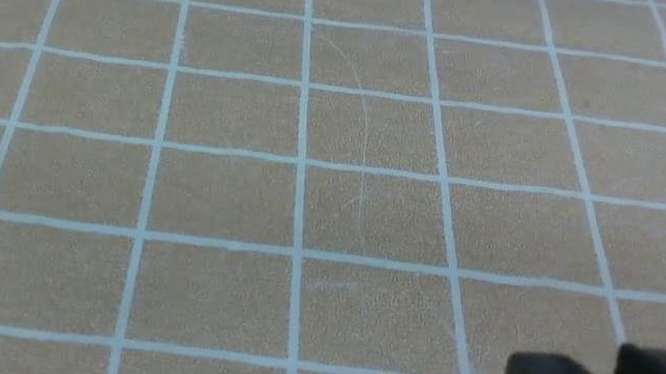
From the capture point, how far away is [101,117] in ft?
1.01

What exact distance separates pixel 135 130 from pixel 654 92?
0.652ft

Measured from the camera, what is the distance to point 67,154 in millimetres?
294

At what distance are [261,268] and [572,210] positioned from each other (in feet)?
0.36

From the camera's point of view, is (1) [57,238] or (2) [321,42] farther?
(2) [321,42]

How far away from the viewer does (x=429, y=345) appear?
0.892 feet

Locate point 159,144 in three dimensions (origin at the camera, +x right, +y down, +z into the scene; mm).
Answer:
(-57, -14, 305)

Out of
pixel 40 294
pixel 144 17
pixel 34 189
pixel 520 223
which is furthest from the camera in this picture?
pixel 144 17

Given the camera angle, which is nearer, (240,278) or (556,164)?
(240,278)

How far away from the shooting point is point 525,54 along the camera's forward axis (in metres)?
0.38

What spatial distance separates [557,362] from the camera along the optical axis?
11.2 centimetres

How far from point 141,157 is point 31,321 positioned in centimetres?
7.1

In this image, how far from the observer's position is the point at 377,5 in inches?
14.95

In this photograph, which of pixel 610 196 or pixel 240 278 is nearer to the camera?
pixel 240 278

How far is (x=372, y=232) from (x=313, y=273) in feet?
0.09

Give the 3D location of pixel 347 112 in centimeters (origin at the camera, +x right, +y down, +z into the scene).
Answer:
(0.5, -2.7, 33.3)

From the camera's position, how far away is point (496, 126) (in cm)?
34.3

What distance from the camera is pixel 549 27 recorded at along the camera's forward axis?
1.277 feet

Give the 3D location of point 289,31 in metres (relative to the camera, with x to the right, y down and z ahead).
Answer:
(-0.017, -0.060, 0.358)

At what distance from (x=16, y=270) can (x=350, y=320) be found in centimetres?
9.7

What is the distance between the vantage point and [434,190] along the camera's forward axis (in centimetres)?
31.5

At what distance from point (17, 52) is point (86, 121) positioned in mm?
42

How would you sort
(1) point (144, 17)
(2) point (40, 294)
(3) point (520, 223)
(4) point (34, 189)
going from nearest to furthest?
1. (2) point (40, 294)
2. (4) point (34, 189)
3. (3) point (520, 223)
4. (1) point (144, 17)
